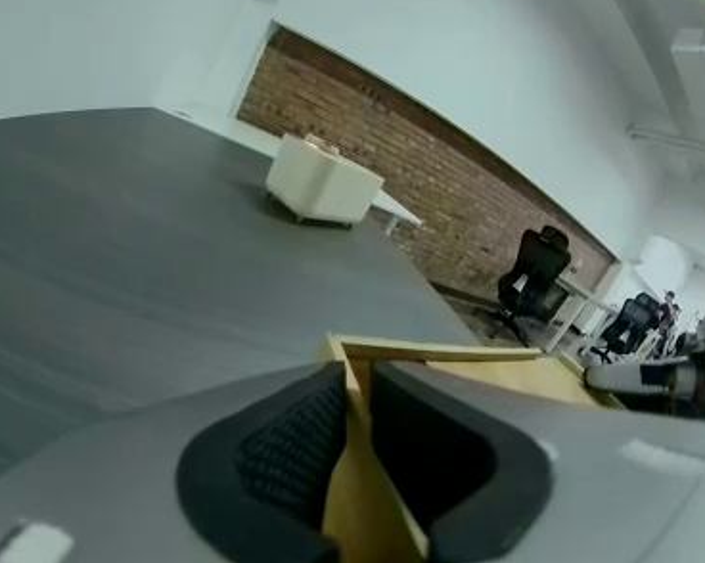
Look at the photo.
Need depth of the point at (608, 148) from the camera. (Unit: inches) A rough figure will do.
87 inches.

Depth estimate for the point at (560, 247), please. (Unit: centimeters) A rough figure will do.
191 centimeters.

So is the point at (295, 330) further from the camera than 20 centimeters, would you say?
Yes.

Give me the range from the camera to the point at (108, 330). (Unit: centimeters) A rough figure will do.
15 centimeters.

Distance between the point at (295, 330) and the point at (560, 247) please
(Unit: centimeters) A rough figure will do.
233 centimeters.

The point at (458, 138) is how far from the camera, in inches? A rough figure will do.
77 inches.

